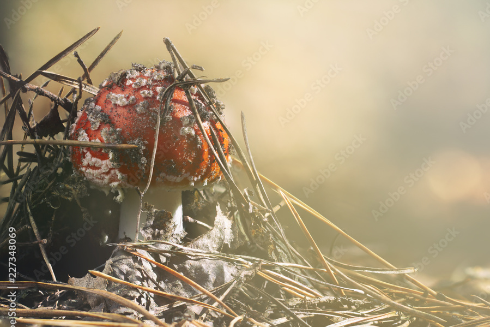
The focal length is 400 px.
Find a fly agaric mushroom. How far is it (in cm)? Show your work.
Pixel: (138, 128)
Edges: (102, 84), (182, 231)
Size in the image = √((182 - 102)² + (231 - 84)²) = 167 px
Physical size ≈ 4.8 cm
Depth = focal length · physical size / size in the image = 400 · 4.8 / 167 = 11.5 cm
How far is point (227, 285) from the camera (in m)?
0.104
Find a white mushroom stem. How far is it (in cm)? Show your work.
Pixel: (151, 199)
Edges: (119, 216), (181, 201)
Size in the image = √((181 - 119)² + (216 - 201)²) = 64 px
Physical size ≈ 2.0 cm
Depth = focal length · physical size / size in the image = 400 · 2.0 / 64 = 12.5 cm
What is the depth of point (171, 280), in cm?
10.3
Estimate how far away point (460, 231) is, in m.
0.171
